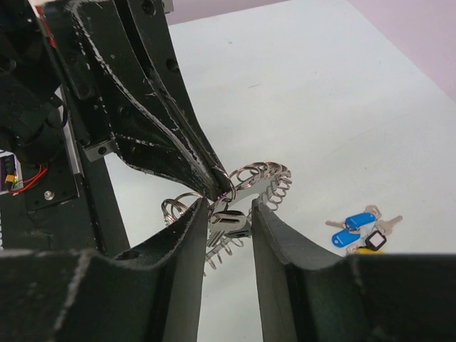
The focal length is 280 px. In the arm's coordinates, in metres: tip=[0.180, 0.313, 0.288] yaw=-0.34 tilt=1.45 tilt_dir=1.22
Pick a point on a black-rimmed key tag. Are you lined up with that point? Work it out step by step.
Black-rimmed key tag: at (375, 240)
Where the gripper would land if lowered straight down: (227, 216)
Gap right in the picture: about 0.236 m
Gap up in the picture: about 0.069 m (measured parallel to the ground, though from here the point appears below the landing spot)
Picture right, in the arm's axes = (cos(yaw), sin(yaw)) = (cos(-0.34), sin(-0.34)) = (0.943, -0.333)
Picture up, in the arm's axes = (-sin(yaw), cos(yaw)) = (0.333, 0.943)
Move = gap right * picture right + gap up * picture up = 0.236 * (0.943, -0.333) + 0.069 * (0.333, 0.943) = (0.246, -0.014) m
New position = tip + move = (0.180, 0.313) + (0.246, -0.014) = (0.426, 0.299) m
Distance to move = sqrt(0.246^2 + (-0.014)^2) = 0.246 m
Lined up (within 0.02 m)? 0.246 >= 0.02, so no
